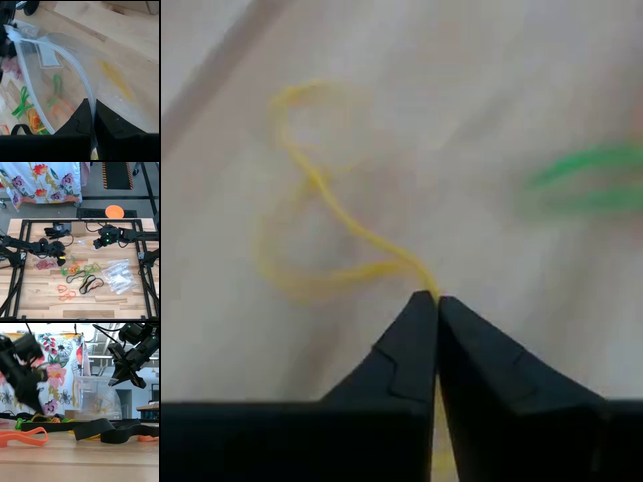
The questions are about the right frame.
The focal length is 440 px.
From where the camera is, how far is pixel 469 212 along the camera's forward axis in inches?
5.39

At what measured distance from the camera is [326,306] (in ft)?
0.410

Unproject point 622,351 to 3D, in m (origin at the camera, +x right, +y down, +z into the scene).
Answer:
(0.067, 0.033, 0.131)

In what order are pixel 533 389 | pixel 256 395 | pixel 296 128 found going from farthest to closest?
pixel 296 128 > pixel 256 395 > pixel 533 389

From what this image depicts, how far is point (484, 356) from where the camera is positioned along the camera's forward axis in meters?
0.072

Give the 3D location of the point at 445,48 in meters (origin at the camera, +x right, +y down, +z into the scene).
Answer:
(0.015, -0.067, 0.152)

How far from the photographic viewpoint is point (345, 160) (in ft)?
0.450

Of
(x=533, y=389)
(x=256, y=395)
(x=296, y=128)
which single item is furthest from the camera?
(x=296, y=128)

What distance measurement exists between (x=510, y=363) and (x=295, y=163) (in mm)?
94

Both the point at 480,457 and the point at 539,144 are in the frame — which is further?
the point at 539,144

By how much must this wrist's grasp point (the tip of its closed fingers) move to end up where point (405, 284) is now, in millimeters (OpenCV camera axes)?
(-8, -7, 20)

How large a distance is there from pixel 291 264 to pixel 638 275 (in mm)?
108

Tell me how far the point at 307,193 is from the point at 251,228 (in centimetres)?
2.0

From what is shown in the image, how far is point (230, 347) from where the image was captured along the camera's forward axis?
119 millimetres

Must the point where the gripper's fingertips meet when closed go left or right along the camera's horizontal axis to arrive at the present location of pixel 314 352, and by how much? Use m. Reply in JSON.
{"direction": "left", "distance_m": 0.034}

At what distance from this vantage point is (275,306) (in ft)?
0.405

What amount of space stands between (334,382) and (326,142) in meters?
0.073

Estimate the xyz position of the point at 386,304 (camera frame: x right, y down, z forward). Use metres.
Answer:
(-0.005, 0.019, 0.127)

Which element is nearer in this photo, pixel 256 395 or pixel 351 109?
pixel 256 395

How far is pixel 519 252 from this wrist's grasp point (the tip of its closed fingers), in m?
0.041

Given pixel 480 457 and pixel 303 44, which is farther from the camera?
pixel 303 44

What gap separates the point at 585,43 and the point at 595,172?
0.051 metres

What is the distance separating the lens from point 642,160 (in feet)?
0.486

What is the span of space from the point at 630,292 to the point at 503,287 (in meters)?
0.041

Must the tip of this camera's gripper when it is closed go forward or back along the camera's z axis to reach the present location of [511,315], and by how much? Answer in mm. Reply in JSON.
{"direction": "forward", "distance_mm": 20}

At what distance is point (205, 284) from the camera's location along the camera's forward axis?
0.123 meters

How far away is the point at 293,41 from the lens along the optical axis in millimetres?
146
